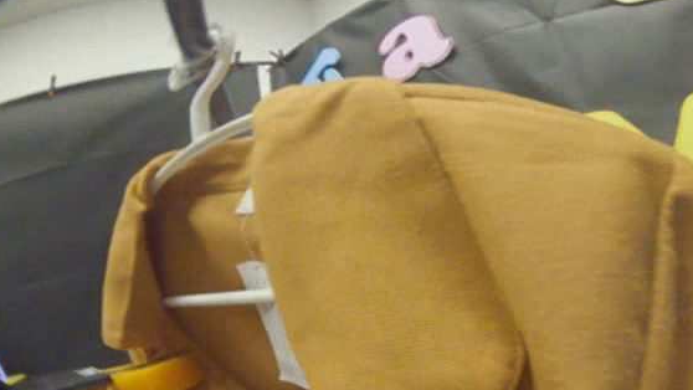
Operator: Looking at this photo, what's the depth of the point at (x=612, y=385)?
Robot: Measured from the camera, the point at (x=612, y=385) is 6.5 cm away.
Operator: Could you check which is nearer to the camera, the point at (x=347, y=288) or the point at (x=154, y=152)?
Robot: Of the point at (x=347, y=288) and the point at (x=154, y=152), the one in front from the camera's view is the point at (x=347, y=288).
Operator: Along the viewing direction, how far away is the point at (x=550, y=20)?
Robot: The z-distance from the camera to the point at (x=550, y=20) is 50.2 cm.
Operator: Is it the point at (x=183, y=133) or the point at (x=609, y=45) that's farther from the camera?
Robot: Of the point at (x=183, y=133) and the point at (x=609, y=45), the more remote from the camera is the point at (x=183, y=133).
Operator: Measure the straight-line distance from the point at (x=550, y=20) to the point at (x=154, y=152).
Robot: The 3D distance between the point at (x=550, y=20) and the point at (x=154, y=152) comes to 122.7 cm.
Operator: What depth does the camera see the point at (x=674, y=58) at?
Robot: The camera is separated from the point at (x=674, y=58) by 34.5 cm.
